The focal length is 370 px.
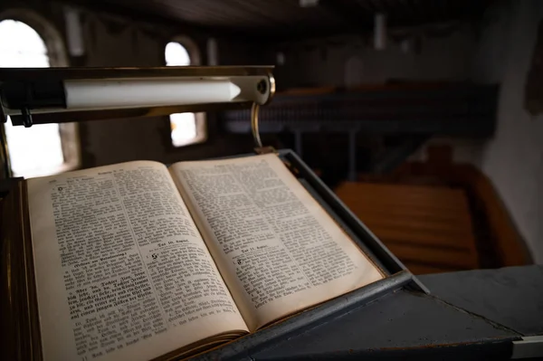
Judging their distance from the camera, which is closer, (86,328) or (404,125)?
(86,328)

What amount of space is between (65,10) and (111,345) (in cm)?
557

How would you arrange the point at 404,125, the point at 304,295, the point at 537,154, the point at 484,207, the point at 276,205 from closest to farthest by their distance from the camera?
1. the point at 304,295
2. the point at 276,205
3. the point at 537,154
4. the point at 484,207
5. the point at 404,125

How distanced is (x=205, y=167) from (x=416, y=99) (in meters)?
5.62

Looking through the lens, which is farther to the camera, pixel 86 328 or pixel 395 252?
pixel 395 252

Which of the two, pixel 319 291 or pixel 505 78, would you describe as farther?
pixel 505 78

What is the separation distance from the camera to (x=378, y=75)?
865 cm

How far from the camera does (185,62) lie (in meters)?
7.47

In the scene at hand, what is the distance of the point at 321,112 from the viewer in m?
6.78

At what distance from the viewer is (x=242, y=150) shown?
9.23m

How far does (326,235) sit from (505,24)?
521 cm

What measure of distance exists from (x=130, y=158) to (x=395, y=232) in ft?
14.9

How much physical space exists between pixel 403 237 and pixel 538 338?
2659 millimetres

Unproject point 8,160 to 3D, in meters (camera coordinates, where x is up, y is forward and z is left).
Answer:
(0.06, 1.03, 0.74)

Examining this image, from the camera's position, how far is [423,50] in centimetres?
816

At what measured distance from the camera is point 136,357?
0.63 meters

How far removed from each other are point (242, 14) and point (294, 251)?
6.39 meters

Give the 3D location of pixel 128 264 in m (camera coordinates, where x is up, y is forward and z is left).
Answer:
(-0.18, 0.79, 0.31)

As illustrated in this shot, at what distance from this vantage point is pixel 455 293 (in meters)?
1.01

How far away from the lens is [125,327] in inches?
26.7

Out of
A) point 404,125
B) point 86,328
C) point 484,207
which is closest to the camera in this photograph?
point 86,328

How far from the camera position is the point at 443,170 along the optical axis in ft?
25.7

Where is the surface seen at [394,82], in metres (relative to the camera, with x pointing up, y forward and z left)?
(2.05, 7.70, -2.58)
